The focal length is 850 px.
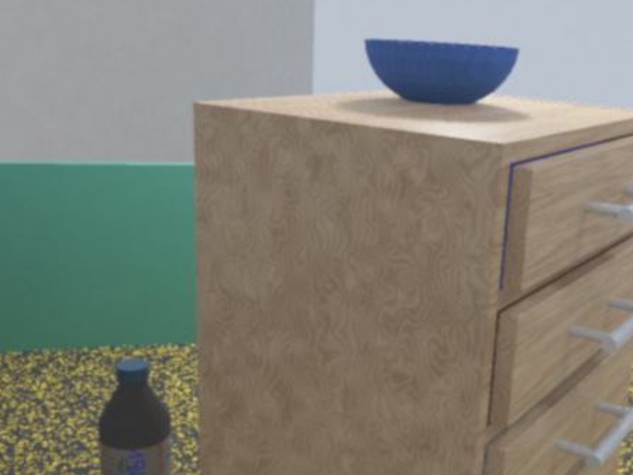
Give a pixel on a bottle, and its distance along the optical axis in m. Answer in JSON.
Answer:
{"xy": [136, 461], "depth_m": 0.811}

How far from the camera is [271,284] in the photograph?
0.568 metres

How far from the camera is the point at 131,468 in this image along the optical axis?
31.95 inches

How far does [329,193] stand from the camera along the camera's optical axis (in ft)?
1.723

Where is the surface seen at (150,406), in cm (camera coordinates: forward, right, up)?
(81.6, -15.5, -16.0)

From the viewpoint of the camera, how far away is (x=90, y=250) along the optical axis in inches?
51.20

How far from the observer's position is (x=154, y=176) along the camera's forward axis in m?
1.290

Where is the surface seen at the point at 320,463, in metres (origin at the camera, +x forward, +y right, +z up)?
(0.571, 0.003, -0.153)

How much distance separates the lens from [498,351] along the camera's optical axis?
0.491 m

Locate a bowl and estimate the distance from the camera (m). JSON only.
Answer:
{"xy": [440, 69], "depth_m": 0.620}

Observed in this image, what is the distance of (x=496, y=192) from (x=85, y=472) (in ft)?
2.273

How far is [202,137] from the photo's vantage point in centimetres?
58.2

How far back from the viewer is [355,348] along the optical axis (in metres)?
0.535

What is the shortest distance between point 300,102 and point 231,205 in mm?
99
